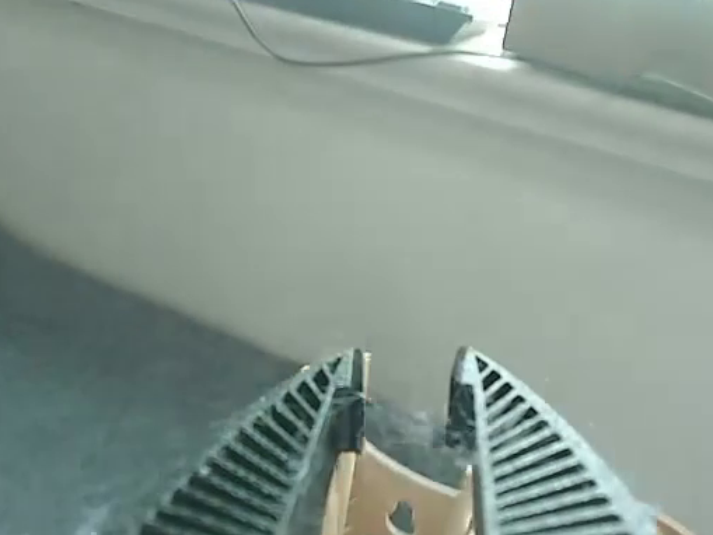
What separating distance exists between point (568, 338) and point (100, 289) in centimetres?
40.6

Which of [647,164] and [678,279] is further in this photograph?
[678,279]

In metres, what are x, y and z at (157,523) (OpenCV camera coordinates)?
(-0.026, 0.033, 0.086)

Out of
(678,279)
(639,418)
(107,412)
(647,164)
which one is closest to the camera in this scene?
(647,164)

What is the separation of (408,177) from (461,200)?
40 mm

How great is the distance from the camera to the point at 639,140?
1.042 feet

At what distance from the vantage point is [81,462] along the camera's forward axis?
0.41 m

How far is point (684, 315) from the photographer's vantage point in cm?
36.2

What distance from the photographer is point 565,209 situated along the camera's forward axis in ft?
1.23

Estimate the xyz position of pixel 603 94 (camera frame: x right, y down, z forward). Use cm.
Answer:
(12.8, -9.0, 31.8)

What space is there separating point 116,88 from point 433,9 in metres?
0.29

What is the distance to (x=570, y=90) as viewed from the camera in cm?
32.4

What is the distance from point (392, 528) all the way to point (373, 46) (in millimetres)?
261

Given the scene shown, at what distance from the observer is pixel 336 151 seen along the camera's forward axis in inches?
17.21

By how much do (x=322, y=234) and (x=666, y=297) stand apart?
0.775ft

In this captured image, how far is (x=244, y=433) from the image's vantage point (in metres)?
0.10

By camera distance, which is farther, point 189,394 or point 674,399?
point 189,394

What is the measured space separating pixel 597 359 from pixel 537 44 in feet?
0.66

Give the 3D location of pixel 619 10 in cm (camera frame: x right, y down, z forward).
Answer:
(12.6, -12.3, 29.2)

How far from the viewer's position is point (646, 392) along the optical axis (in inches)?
15.37

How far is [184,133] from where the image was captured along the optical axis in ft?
1.63

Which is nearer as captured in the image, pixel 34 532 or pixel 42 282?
pixel 34 532

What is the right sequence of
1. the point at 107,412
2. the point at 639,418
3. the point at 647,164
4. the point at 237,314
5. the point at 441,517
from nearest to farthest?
the point at 441,517, the point at 647,164, the point at 639,418, the point at 107,412, the point at 237,314
